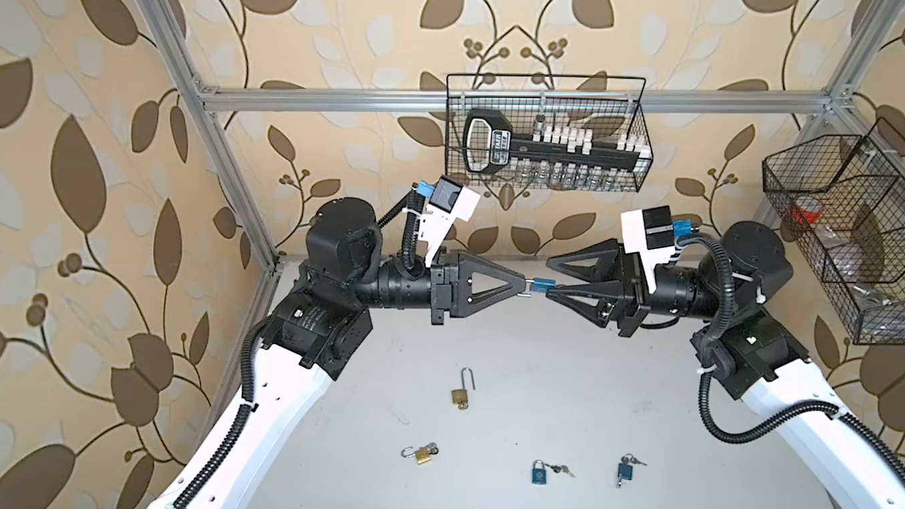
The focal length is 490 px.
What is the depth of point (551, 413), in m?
0.966
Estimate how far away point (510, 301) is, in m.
0.543
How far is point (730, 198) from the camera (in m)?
1.112
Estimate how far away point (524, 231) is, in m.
1.210
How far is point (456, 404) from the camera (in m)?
0.973
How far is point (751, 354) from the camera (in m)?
0.494
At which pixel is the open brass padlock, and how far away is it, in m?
(459, 397), 0.984 m
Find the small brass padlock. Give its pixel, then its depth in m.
(423, 454), 0.904 m
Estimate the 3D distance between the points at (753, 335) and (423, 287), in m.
0.345
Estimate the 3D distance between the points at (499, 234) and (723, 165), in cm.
51.6
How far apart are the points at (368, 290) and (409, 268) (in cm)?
5.2
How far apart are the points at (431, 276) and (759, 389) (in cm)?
34.2
